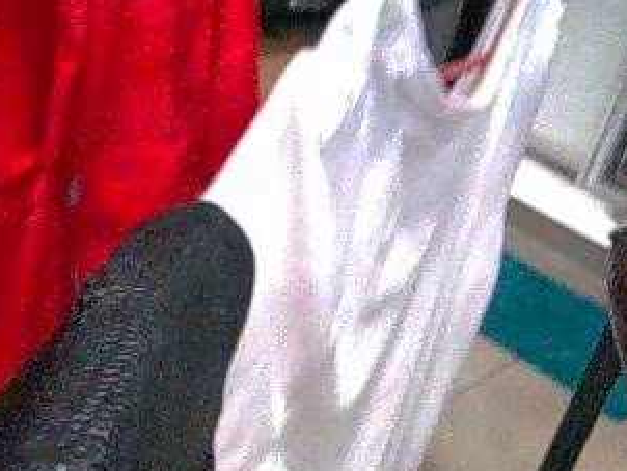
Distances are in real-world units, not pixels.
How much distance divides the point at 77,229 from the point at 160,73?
95 millimetres

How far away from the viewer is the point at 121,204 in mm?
478

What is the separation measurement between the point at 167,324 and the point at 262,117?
0.275 meters

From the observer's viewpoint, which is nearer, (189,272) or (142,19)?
(189,272)

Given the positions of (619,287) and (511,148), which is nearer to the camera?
(619,287)

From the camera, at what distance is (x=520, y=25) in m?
0.514

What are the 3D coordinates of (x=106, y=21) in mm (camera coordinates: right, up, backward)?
(-100, 104, -416)

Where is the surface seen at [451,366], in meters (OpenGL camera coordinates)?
(0.114, -0.107, -0.699)

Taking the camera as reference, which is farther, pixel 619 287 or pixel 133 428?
pixel 619 287

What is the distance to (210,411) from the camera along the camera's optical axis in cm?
8.7

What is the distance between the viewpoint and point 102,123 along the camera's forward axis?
17.65 inches

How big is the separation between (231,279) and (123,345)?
26 mm

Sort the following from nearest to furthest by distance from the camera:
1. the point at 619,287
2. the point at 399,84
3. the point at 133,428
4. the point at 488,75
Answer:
the point at 133,428 < the point at 619,287 < the point at 399,84 < the point at 488,75

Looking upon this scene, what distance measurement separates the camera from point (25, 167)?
397mm

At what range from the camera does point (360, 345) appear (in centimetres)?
47.6

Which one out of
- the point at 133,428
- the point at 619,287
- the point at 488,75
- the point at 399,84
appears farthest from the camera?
the point at 488,75

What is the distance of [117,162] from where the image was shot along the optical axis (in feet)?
1.536

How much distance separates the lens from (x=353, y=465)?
537 mm

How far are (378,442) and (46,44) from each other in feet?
1.069

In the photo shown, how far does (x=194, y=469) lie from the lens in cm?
8.0

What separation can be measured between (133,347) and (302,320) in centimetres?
31.9

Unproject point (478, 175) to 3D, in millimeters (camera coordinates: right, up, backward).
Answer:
(107, 39, -547)

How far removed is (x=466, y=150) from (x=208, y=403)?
1.406ft
